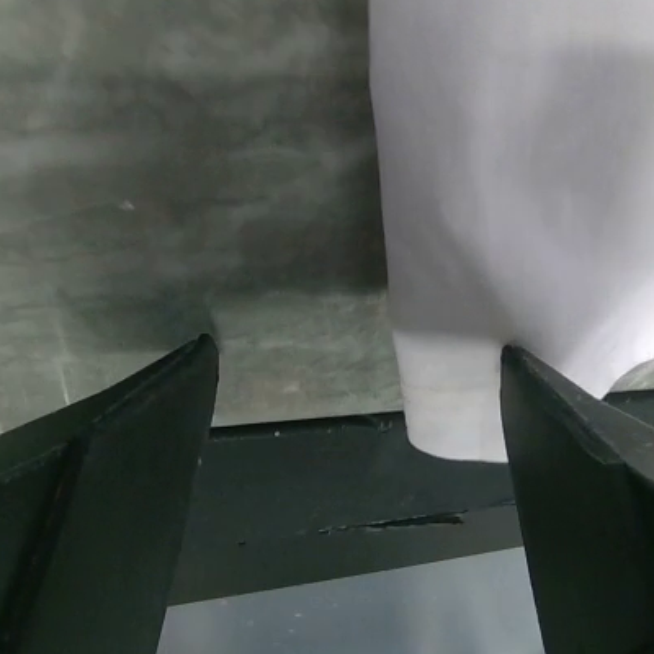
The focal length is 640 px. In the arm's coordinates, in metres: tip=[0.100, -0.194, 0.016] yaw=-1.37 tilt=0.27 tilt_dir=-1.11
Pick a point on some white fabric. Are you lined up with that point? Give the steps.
White fabric: pixel (640, 84)
Going straight down, the gripper lands at: (345, 317)
Gap right in the picture ~ 0.056 m
Gap up in the picture ~ 0.060 m
Picture right, in the arm's axes = (cos(yaw), sin(yaw)) = (cos(-1.37), sin(-1.37)) = (0.199, -0.980)
Picture up, in the arm's axes = (-sin(yaw), cos(yaw)) = (0.980, 0.199)
Move = gap right * picture right + gap up * picture up = 0.056 * (0.199, -0.980) + 0.060 * (0.980, 0.199) = (0.070, -0.043) m
Target = tip + move = (0.100, -0.194) + (0.070, -0.043) = (0.170, -0.237) m
Length of the move = sqrt(0.070**2 + (-0.043)**2) = 0.082 m
Lined up (within 0.02 m)? 0.082 >= 0.02, so no
